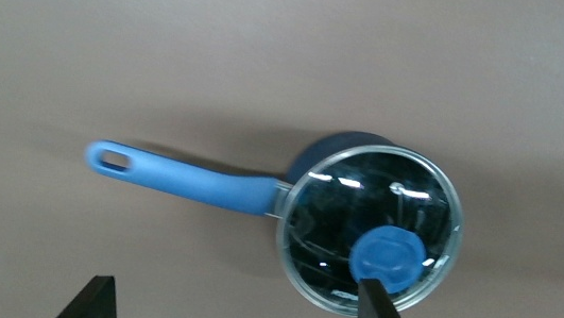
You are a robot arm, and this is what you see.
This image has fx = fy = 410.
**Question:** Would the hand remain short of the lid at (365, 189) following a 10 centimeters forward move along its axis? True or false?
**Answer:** true

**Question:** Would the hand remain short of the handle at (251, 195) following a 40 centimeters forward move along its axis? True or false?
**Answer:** false

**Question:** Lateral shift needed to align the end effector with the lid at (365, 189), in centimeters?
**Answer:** 10.1 right

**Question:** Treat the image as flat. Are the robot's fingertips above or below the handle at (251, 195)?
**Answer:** below

